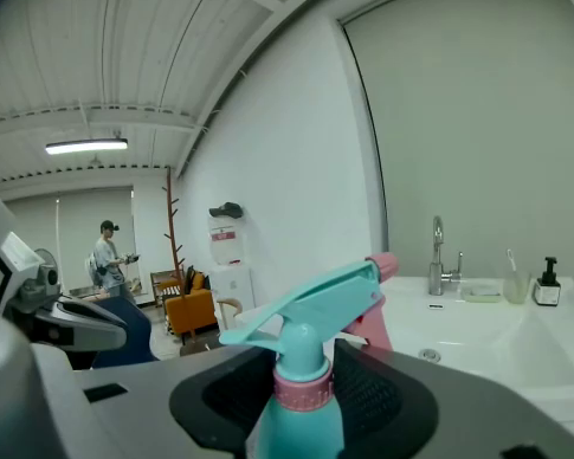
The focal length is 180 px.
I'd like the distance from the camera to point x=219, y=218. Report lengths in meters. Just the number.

1.388

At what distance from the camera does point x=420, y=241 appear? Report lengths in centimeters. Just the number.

64.1

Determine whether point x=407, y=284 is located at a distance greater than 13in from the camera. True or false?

true

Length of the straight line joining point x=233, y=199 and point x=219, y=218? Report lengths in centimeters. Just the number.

29.5

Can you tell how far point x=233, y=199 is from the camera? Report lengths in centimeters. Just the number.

161.5

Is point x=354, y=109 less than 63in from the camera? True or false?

true

